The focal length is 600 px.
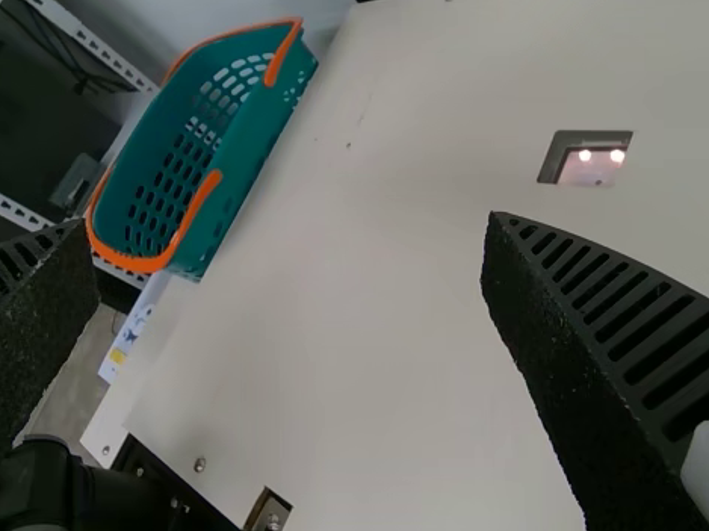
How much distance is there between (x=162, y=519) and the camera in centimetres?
55.2

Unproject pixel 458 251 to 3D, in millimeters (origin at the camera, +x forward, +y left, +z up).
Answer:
(497, -86, 12)

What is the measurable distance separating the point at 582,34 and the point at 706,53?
0.361ft

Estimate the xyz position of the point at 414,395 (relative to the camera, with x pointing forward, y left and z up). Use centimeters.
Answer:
(46.1, -4.6, -9.9)

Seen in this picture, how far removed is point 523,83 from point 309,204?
0.248m

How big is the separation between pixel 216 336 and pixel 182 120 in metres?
0.427

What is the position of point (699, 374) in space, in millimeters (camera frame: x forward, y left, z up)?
(71, -40, -13)

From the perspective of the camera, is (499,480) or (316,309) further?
(316,309)

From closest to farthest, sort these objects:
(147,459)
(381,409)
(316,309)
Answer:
(381,409) → (316,309) → (147,459)

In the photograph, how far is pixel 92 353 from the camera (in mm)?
2237

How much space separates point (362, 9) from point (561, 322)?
0.754 metres

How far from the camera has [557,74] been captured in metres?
0.518

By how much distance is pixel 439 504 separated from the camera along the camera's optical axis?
412mm

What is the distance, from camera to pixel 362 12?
0.753 metres

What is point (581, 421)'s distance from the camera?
0.081 m

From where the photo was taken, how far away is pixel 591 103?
0.483 m

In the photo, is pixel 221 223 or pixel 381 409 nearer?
pixel 381 409

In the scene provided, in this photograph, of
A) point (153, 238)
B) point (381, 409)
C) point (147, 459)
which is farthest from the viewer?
point (153, 238)

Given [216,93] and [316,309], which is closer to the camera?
[316,309]

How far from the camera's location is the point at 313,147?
68.2 cm

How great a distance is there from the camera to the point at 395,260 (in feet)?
1.746

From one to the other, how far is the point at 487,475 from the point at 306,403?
0.581 ft

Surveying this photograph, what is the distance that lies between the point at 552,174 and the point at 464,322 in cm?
13.8
